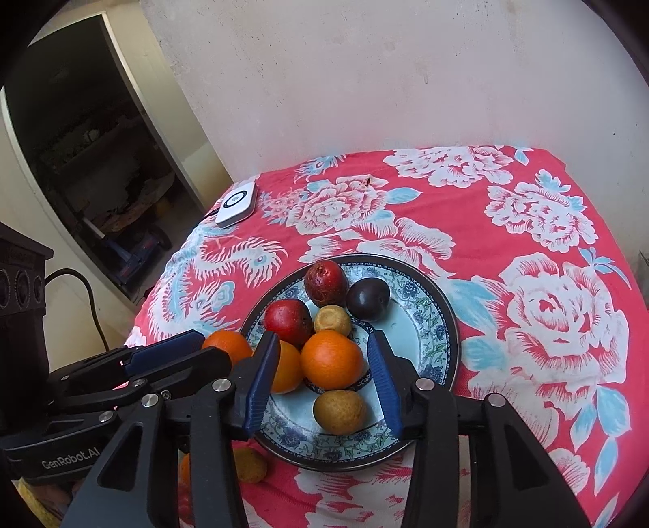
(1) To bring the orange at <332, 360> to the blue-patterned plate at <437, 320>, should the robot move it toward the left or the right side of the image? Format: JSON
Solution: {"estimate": "right"}
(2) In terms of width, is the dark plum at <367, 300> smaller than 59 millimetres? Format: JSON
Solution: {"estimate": true}
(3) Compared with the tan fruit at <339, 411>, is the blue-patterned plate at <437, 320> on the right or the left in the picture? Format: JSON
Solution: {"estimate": "right"}
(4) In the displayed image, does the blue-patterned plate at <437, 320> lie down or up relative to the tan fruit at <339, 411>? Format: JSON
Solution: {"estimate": "up"}
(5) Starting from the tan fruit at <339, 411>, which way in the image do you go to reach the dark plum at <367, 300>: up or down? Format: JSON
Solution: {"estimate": "up"}
